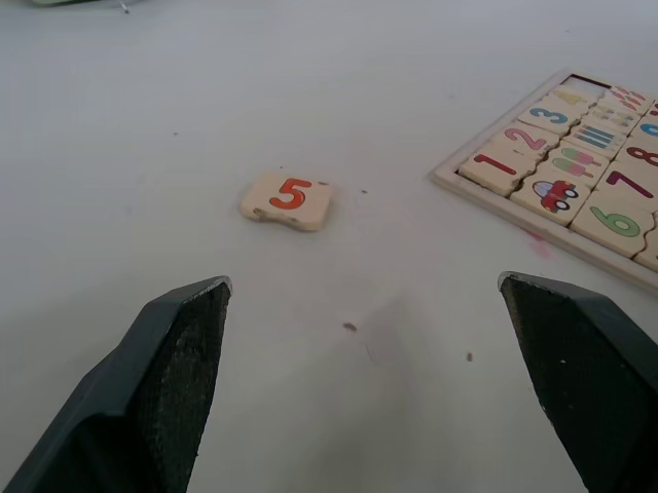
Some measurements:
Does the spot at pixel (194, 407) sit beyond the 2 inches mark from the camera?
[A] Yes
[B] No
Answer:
A
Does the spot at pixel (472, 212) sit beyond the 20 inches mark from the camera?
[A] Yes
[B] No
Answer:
B
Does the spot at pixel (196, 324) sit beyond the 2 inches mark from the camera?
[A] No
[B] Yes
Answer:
B
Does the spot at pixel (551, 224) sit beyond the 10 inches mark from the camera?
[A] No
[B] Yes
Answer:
A
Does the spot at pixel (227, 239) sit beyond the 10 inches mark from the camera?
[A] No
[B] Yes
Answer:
A
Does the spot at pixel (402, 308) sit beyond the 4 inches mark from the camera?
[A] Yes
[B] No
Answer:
A
